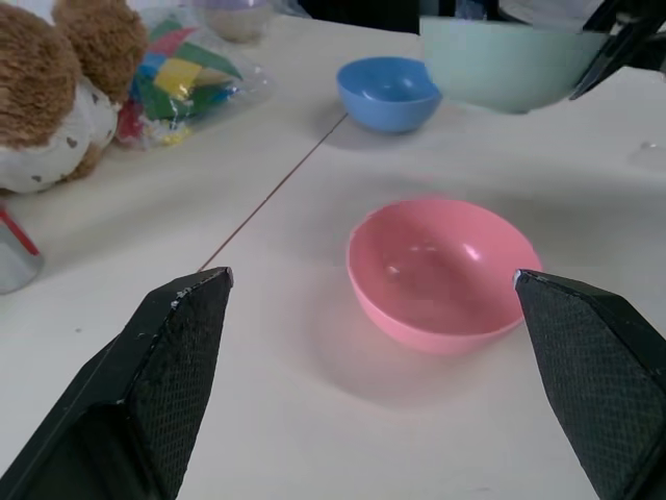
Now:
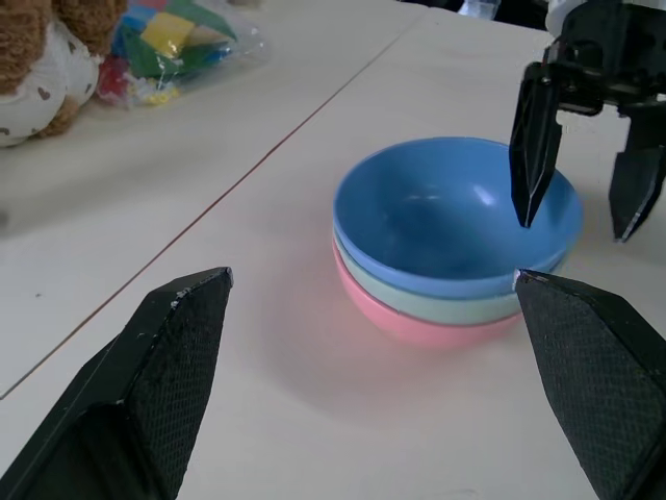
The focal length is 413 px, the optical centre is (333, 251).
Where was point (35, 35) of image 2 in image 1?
[68, 94]
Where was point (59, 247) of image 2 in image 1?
[93, 283]
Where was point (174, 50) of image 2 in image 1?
[185, 93]
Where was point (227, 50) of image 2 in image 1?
[233, 89]
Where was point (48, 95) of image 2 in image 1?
[75, 143]
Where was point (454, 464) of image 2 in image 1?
[467, 463]
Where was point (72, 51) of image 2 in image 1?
[95, 102]
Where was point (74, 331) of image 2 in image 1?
hidden
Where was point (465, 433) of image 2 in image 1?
[475, 435]
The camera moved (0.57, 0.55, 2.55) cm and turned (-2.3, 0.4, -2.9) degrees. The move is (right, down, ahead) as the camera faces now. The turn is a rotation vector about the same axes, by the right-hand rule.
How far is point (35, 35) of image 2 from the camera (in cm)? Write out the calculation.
Match in image 1: (68, 94)
Lens distortion: small
With the camera's turn undone = (68, 94) rotated by (2.3, -0.4, 2.9) degrees = (68, 60)
Parallax in x = 68 - 35 = 33 px
Pixels from centre = 68 - 333 = -265 px
Depth = (focal length * move right - pixels from centre * move ahead) / parallax = (413 * 0.57 - (-265) * 2.55) / 33 = (235.41 - (-675.75)) / 33 = 911.16 / 33 = 27.6 cm
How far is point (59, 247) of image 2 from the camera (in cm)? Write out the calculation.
Match in image 1: (93, 283)
Lens distortion: small
With the camera's turn undone = (93, 283) rotated by (2.3, -0.4, 2.9) degrees = (89, 254)
Parallax in x = 89 - 59 = 30 px
Pixels from centre = 89 - 333 = -244 px
Depth = (focal length * move right - pixels from centre * move ahead) / parallax = (413 * 0.57 - (-244) * 2.55) / 30 = (235.41 - (-622.2)) / 30 = 857.61 / 30 = 28.6 cm
